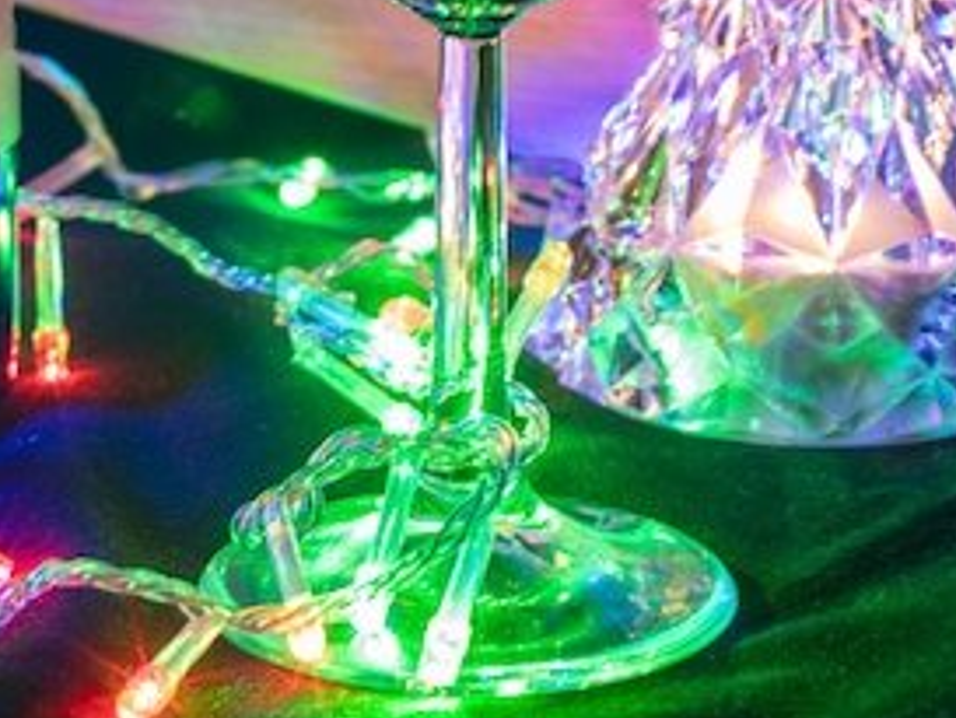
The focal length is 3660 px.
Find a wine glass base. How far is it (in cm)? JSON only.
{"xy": [523, 604], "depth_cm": 46.5}
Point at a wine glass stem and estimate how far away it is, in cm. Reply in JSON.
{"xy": [470, 232], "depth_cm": 46.2}
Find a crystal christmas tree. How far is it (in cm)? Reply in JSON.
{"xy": [810, 159], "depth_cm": 54.5}
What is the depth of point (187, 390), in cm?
56.3
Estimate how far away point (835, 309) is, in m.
0.540
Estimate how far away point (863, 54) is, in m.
0.546
